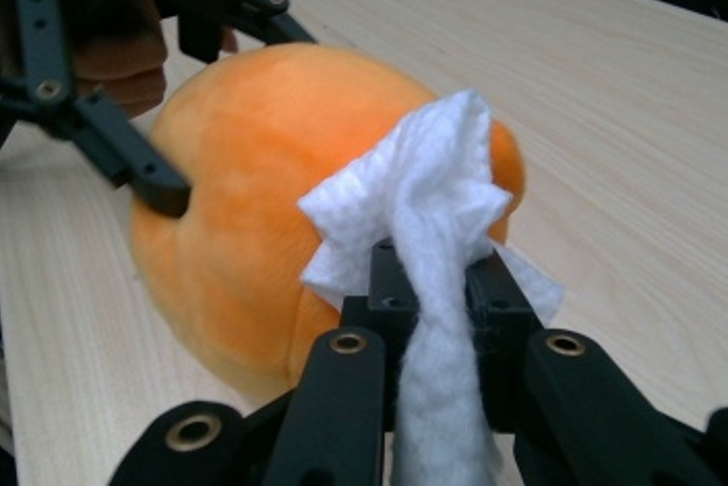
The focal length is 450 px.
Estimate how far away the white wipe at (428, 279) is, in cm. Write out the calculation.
True span: about 6.0 cm
Edge pixels: (376, 146), (489, 431)
Span in the image = sqrt((489 - 376)^2 + (431 - 146)^2) = 307 px
Distance from the camera = focal length * true span / span in the image = 450 * 6.0 / 307 = 8.8 cm
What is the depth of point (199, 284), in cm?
12.7
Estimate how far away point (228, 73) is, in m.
0.12
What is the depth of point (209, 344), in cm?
12.7
